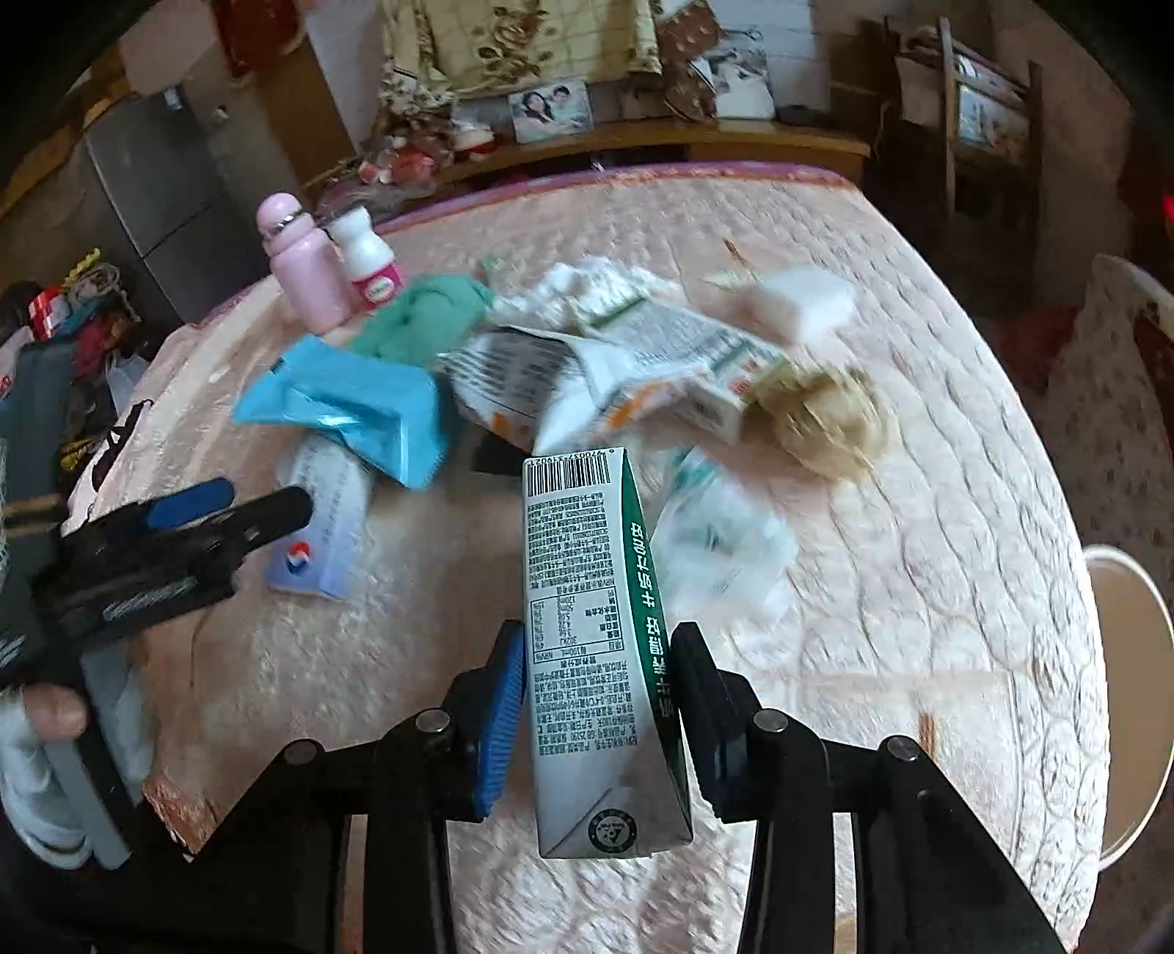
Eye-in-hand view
(1) If the blue wrapper gets towed away from the middle of the image, which side goes last, right or left?
A. right
B. left
Solution: A.
(2) When the blue wrapper is dragged toward the photo's centre, which side of it trails, left or right?
A. left
B. right
Solution: A.
